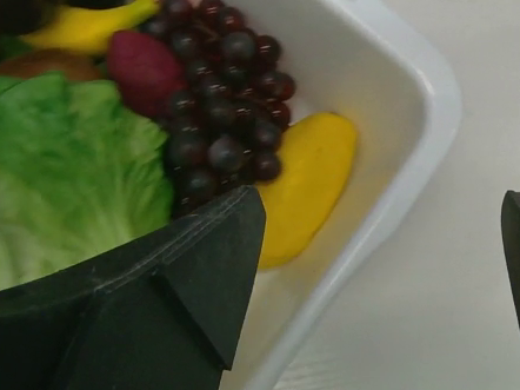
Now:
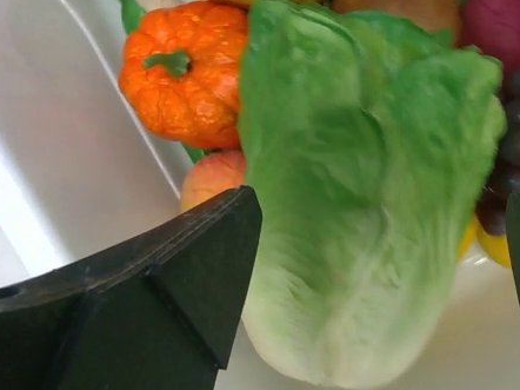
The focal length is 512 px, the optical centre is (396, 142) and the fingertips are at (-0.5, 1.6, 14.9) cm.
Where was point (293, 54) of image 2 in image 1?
out of view
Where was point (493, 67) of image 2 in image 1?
[106, 88]
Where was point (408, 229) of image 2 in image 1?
[62, 241]
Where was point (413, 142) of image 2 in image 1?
[21, 163]
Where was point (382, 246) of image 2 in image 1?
[30, 262]
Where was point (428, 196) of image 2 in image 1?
[70, 206]
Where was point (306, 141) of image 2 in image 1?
out of view
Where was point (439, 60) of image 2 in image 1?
[21, 89]
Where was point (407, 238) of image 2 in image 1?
[66, 250]
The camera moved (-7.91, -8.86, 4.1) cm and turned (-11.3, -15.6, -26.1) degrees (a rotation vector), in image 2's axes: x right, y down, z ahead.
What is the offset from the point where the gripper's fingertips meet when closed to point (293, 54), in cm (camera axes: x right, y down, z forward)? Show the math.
Same point in image 1: out of view, so can't triangulate
Depth by eye ≈ 17.3 cm
Right of the camera = (x - centre x) × depth / focal length = (293 - 396) × 17.3 / 512 = -3.5 cm
Down from the camera = (y - centre y) × depth / focal length = (54 - 142) × 17.3 / 512 = -3.0 cm
From the fingertips = (right, down, depth) - fingertips = (-3.5, -3.0, 17.3) - (-0.5, 1.6, 14.9) = (-3.0, -4.6, 2.4) cm
If I closed now, would that point be between the fingertips? no
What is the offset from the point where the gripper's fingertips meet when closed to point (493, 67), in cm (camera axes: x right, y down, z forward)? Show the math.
Same point in image 1: (106, 88)
Lens distortion: small
Without the rotation = (106, 88) rotated by (11.3, 15.6, 26.1) degrees = (325, -94)
Parallax in x = 325 - 493 = -168 px
Pixels from centre = 325 - 396 = -71 px
Depth = (focal length × move right - pixels from centre × move ahead) / parallax = (512 × (-7.91) - (-71) × 4.1) / (-168) = (-4049.92 - (-291.1)) / (-168) = -3758.82 / (-168) = 22.4 cm
Right of the camera = (x - centre x) × depth / focal length = (493 - 396) × 22.4 / 512 = 4.2 cm
Down from the camera = (y - centre y) × depth / focal length = (67 - 142) × 22.4 / 512 = -3.3 cm
From the fingertips = (right, down, depth) - fingertips = (4.2, -3.3, 22.4) - (-0.5, 1.6, 14.9) = (4.7, -4.9, 7.5) cm
If I closed now, would that point be between the fingertips? no
